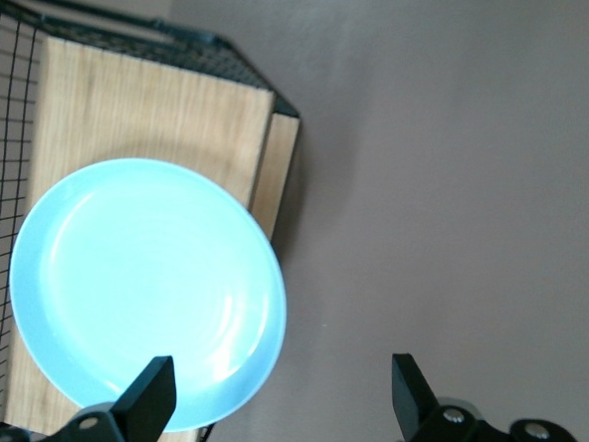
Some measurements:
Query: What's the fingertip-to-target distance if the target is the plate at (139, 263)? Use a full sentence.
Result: Right now, the plate is 14.0 centimeters from the gripper tips.
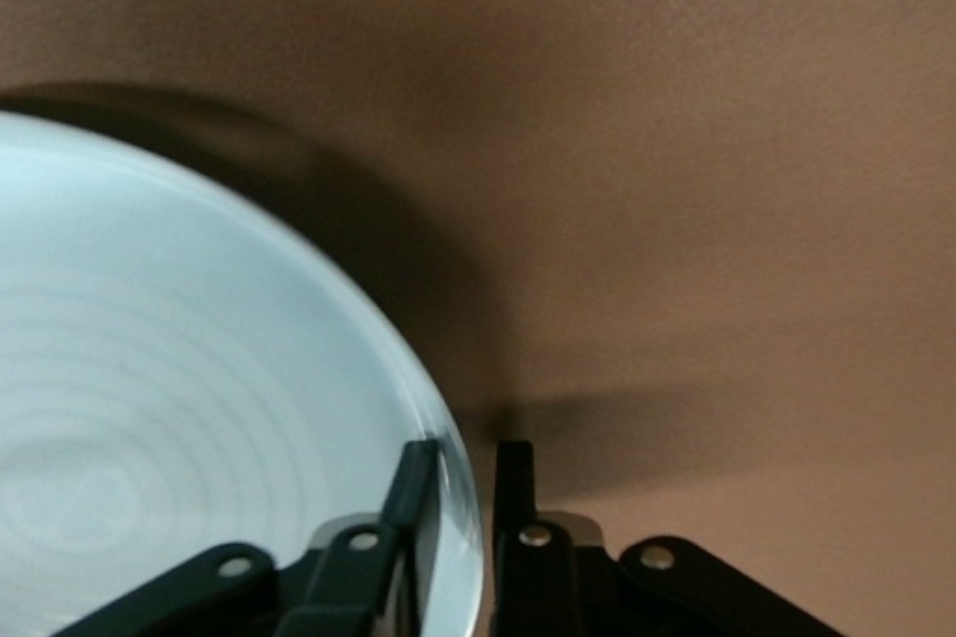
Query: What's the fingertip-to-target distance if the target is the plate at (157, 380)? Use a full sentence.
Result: Right now, the plate is 7.1 centimeters from the gripper tips.
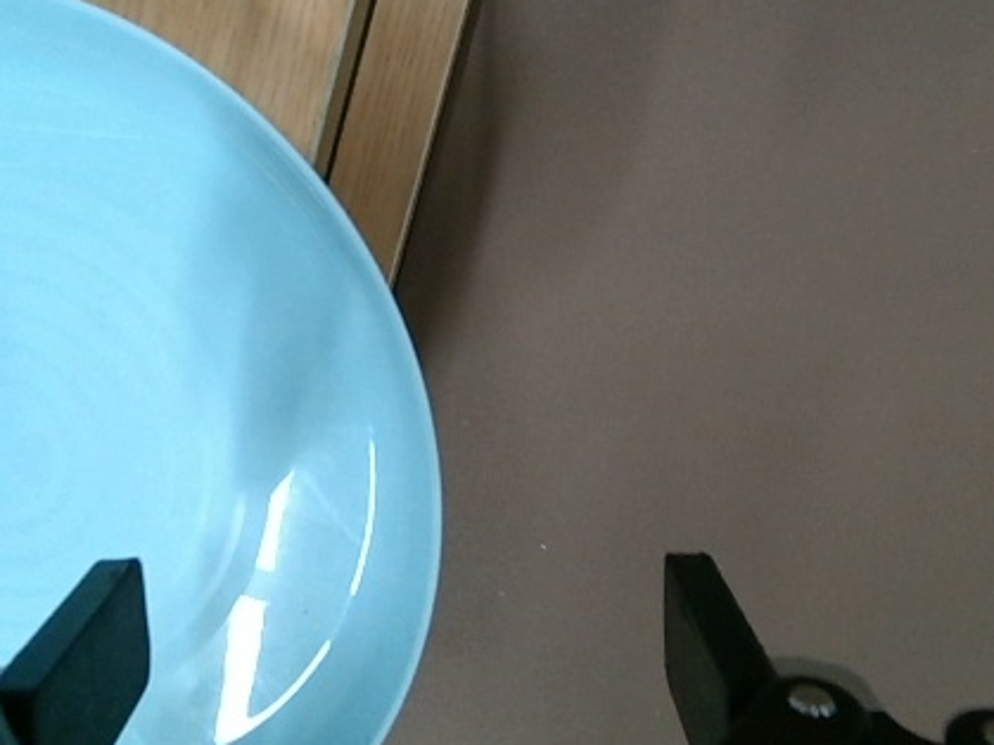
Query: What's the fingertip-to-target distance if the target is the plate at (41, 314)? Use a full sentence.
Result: Right now, the plate is 8.4 centimeters from the gripper tips.
